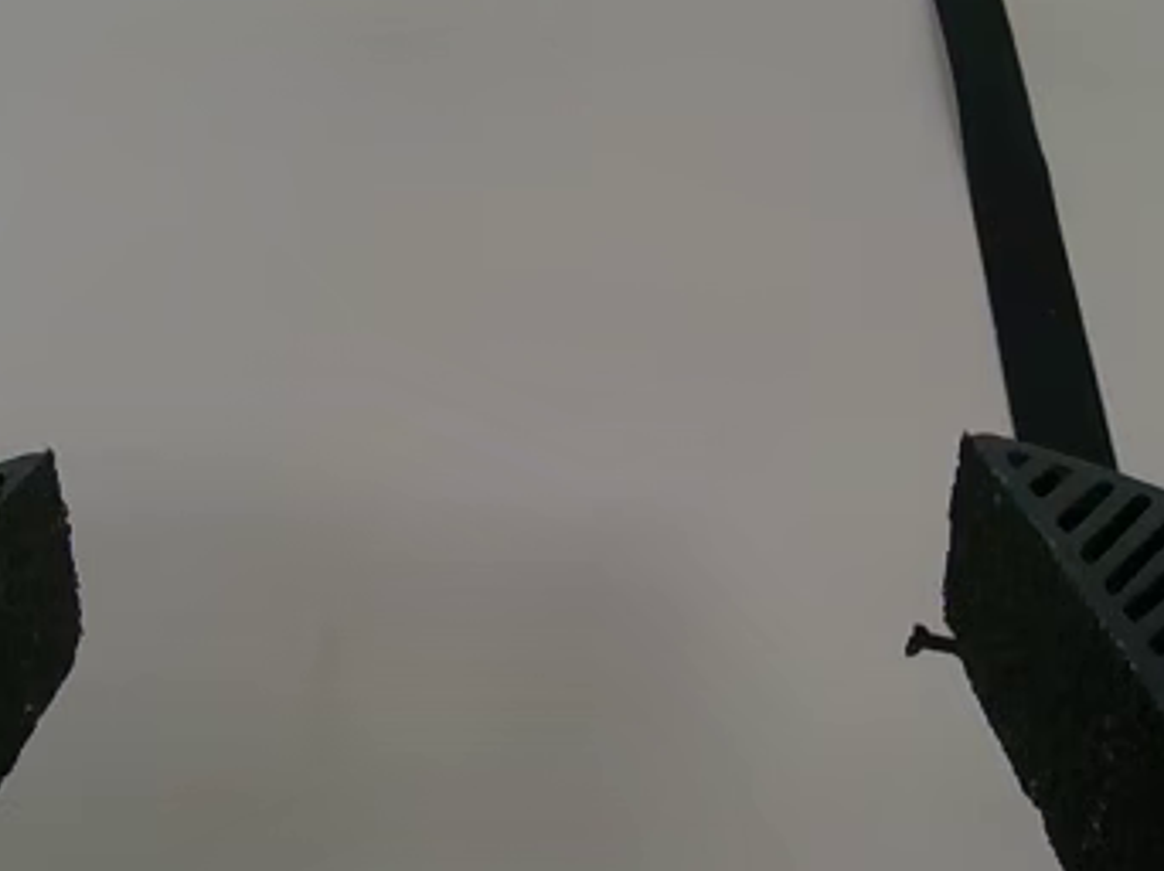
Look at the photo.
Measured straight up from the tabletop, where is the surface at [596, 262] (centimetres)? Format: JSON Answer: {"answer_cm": 0.0}
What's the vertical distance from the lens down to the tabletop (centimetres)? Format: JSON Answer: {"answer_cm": 26.5}
